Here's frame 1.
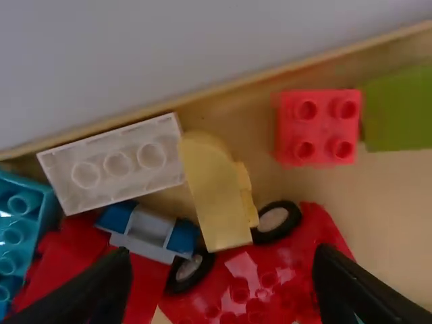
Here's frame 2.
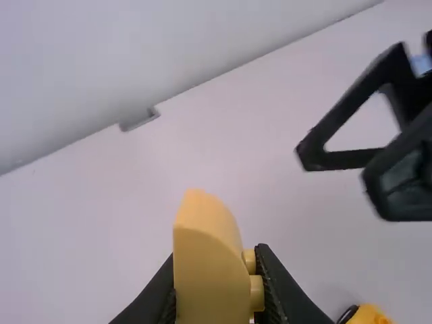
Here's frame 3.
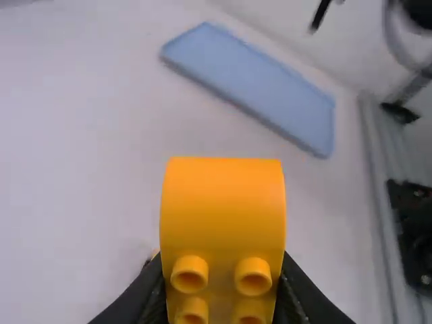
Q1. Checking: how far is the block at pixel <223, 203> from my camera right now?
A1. 6 centimetres

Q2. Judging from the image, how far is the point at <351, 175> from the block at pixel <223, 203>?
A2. 51 centimetres

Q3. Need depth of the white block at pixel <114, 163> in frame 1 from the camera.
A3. 13 centimetres

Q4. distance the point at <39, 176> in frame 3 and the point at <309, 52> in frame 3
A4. 75 centimetres

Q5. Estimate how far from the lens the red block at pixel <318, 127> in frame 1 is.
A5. 11 centimetres

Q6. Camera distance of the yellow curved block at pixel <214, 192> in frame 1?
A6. 11 centimetres

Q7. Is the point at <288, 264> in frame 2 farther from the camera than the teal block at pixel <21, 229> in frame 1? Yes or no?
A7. yes

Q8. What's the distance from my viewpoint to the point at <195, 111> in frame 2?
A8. 43 centimetres

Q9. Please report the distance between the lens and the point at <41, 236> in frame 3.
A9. 23 centimetres

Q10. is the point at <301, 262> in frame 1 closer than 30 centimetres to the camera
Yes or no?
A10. yes

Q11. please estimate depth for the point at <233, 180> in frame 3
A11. 7 centimetres

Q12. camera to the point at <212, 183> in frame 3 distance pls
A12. 6 centimetres

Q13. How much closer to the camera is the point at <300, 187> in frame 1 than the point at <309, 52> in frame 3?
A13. 62 centimetres

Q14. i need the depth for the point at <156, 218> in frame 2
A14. 31 centimetres

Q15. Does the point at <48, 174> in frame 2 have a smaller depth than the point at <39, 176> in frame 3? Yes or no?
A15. no

